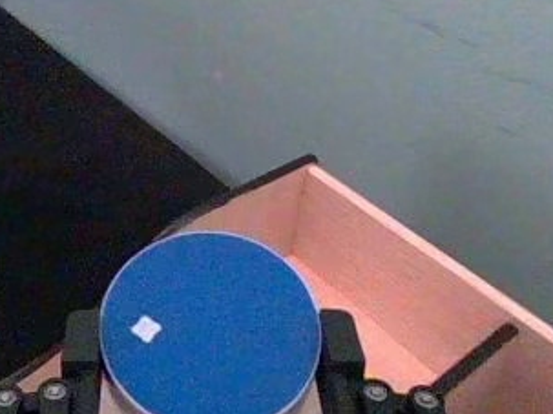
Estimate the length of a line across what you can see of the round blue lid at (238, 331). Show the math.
True span ~ 4.5 cm
Edge pixels: (101, 331), (318, 331)
Span in the image = 318 - 101 = 217 px
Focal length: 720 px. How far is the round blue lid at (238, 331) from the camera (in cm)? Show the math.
Depth = focal length * true span / span in the image = 720 * 4.5 / 217 = 14.9 cm
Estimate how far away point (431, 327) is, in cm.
29.0
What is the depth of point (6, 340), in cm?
40.6
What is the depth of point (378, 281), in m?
0.308
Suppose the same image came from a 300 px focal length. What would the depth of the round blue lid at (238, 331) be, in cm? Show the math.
Depth = focal length * true span / span in the image = 300 * 4.5 / 217 = 6.2 cm
